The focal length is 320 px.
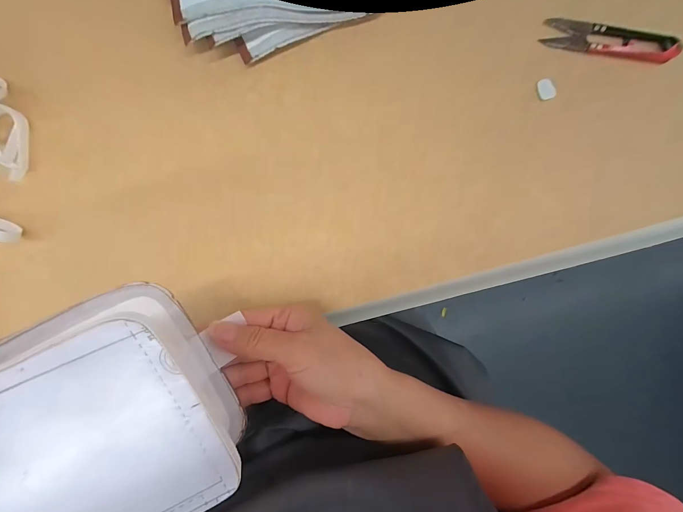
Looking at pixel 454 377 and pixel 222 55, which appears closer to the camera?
pixel 222 55

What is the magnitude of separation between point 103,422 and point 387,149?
268mm

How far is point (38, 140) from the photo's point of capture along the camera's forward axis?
299mm

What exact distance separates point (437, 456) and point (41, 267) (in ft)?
1.245

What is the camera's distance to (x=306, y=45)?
282 mm

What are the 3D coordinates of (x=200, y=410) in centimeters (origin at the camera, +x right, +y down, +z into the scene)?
(-7.4, 8.1, 16.6)

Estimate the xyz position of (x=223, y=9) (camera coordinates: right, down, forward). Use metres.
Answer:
(-0.096, -0.202, 0.263)

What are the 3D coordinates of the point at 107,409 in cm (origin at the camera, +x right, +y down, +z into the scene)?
(-11.5, 7.6, 15.5)

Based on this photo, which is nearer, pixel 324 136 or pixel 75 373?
pixel 75 373

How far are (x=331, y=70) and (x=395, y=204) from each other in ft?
0.433

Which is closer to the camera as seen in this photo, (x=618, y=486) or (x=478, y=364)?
(x=618, y=486)

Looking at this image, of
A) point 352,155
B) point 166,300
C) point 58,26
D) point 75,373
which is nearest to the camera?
point 75,373

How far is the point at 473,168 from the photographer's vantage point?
27.8 cm

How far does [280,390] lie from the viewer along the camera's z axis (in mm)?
245

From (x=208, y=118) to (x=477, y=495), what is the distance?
346 mm

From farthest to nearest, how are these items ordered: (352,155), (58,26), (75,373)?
1. (58,26)
2. (352,155)
3. (75,373)

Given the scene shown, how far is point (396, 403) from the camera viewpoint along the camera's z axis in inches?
8.97

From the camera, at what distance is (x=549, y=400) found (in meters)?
1.311

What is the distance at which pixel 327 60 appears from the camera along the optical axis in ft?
0.926

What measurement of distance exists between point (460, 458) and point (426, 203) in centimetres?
19.2

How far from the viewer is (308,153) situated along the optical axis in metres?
0.287

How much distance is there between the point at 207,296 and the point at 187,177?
111 mm

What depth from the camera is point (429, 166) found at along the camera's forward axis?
27.9 cm
